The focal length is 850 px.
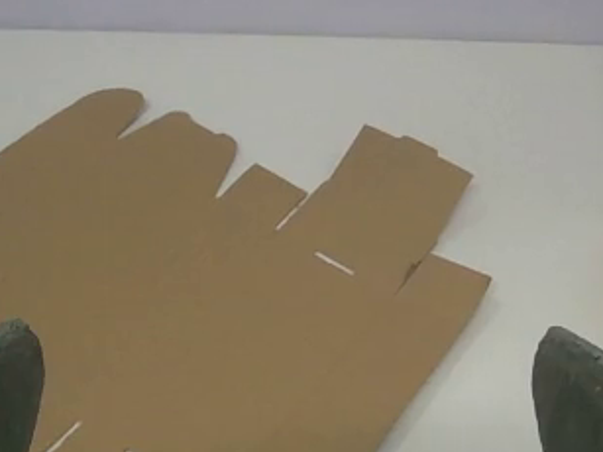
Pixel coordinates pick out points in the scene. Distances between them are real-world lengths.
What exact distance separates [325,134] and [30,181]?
0.679ft

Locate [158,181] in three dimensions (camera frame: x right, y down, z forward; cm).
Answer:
(-9.7, -3.0, 57.8)

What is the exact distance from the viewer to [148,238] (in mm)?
544

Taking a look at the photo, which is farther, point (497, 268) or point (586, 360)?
point (497, 268)

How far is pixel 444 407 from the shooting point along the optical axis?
47.0 centimetres

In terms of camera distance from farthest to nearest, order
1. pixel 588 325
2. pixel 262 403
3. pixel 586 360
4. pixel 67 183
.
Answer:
pixel 67 183 → pixel 588 325 → pixel 262 403 → pixel 586 360

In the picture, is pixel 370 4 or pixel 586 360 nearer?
pixel 586 360

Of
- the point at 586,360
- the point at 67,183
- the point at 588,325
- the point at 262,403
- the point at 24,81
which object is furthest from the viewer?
the point at 24,81

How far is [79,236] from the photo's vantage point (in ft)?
1.78

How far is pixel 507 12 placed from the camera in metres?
0.68

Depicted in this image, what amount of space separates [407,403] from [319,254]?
0.383 feet

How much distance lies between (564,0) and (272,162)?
11.03 inches

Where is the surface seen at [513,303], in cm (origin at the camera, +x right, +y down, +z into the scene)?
(13.1, 4.8, 52.1)

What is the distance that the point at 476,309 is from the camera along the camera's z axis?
515 millimetres

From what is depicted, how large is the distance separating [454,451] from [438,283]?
112 millimetres

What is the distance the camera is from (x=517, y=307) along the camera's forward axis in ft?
1.70

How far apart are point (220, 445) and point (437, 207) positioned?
0.22m

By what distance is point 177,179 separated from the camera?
58.0 cm

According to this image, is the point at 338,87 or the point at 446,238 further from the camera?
the point at 338,87

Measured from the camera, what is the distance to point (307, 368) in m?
0.48

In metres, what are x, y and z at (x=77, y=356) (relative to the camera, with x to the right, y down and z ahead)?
(-0.128, 0.075, 0.485)

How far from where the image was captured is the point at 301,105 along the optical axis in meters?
0.63

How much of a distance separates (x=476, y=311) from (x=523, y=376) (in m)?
0.05
